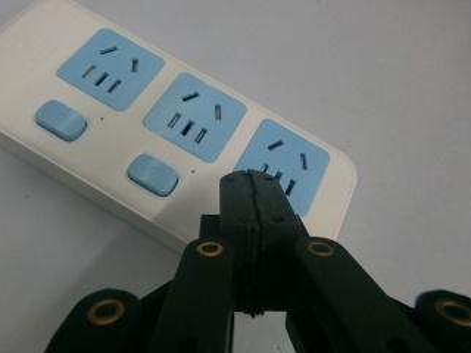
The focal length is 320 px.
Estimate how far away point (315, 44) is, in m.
0.205
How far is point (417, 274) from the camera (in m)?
0.158
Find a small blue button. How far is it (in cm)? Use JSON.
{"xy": [152, 174], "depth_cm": 12.2}
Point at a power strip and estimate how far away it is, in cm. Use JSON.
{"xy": [130, 127], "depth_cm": 12.9}
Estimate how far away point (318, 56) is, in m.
0.202
